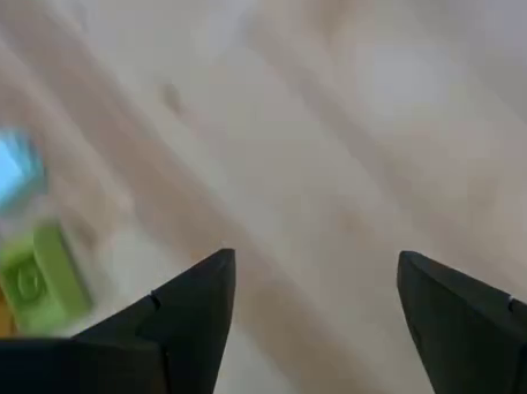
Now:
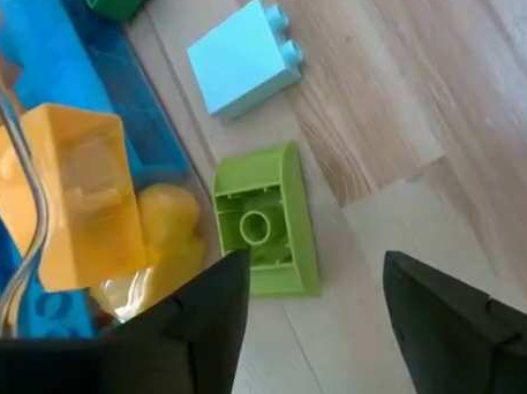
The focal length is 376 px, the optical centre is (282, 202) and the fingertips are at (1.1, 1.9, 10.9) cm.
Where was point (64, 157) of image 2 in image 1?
out of view
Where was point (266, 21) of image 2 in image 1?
[7, 149]
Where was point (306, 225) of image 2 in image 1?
[67, 272]
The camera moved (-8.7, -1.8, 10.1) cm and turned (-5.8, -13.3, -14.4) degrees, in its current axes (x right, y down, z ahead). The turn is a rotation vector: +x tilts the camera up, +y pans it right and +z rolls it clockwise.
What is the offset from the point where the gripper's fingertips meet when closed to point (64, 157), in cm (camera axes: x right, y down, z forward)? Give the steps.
In image 1: out of view, so can't triangulate
Depth ≈ 12.6 cm
Right of the camera = (x − centre x) × depth / focal length = (64 − 282) × 12.6 / 376 = -7.3 cm
Down from the camera = (y − centre y) × depth / focal length = (157 − 202) × 12.6 / 376 = -1.5 cm
Offset = (right, down, depth) − fingertips = (-7.3, -1.5, 12.6) − (1.1, 1.9, 10.9) = (-8.4, -3.4, 1.7) cm
Between the fingers? no
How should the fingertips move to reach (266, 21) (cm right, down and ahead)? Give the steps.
In image 1: (7, 149)
Lens distortion: small
Without the rotation = (7, 149) rotated by (5.8, 13.3, 14.4) degrees = (141, 68)
Disparity in x = 141 − 266 = -125 px
Pixels from centre = 141 − 282 = -141 px
Depth = (focal length × move right − pixels from centre × move ahead) / disparity = (376 × (-8.7) − (-141) × 10.1) / (-125) = (-3271.2 − (-1424.1)) / (-125) = -1847.1 / (-125) = 14.8 cm
Right of the camera = (x − centre x) × depth / focal length = (266 − 282) × 14.8 / 376 = -0.6 cm
Down from the camera = (y − centre y) × depth / focal length = (21 − 202) × 14.8 / 376 = -7.1 cm
Offset = (right, down, depth) − fingertips = (-0.6, -7.1, 14.8) − (1.1, 1.9, 10.9) = (-1.7, -9.0, 3.9) cm
Between the fingers? no
